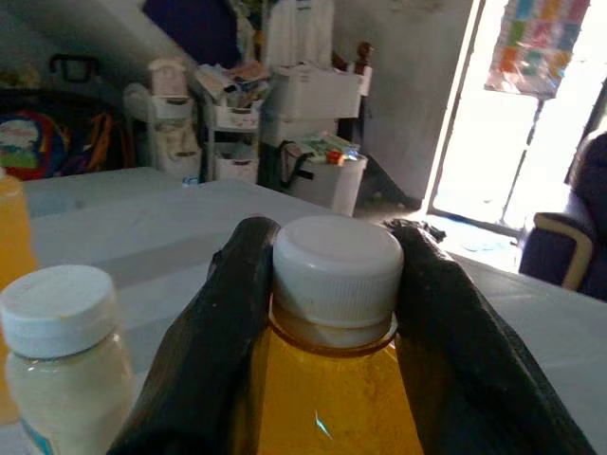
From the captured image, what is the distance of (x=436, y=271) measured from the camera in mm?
76

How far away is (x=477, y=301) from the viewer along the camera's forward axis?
0.068m

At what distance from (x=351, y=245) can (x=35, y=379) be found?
143mm

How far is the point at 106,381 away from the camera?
0.156 metres

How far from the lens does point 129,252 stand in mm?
455

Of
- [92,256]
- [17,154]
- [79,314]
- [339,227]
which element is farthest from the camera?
[17,154]

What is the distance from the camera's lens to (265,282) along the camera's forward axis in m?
0.075

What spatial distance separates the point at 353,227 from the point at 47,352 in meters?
0.129

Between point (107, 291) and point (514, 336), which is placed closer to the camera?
point (514, 336)

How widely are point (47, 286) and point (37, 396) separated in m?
0.043

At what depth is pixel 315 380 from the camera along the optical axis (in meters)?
0.082

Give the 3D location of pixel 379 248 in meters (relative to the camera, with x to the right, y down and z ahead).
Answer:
(0.017, 0.006, 0.081)

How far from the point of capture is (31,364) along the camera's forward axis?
0.481ft

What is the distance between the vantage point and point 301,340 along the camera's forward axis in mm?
79

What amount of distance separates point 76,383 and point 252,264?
0.122 metres

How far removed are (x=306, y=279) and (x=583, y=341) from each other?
0.462m

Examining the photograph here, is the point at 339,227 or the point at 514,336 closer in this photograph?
the point at 514,336

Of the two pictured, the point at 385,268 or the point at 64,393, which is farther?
the point at 64,393

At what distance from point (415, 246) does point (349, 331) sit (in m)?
0.025

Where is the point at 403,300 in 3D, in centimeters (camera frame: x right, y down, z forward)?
(2.2, 1.7, 8.1)

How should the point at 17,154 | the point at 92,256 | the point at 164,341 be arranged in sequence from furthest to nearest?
the point at 17,154, the point at 92,256, the point at 164,341

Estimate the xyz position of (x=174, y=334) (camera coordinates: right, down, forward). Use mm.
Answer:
(-21, 19, 63)

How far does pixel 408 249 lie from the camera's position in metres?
0.085
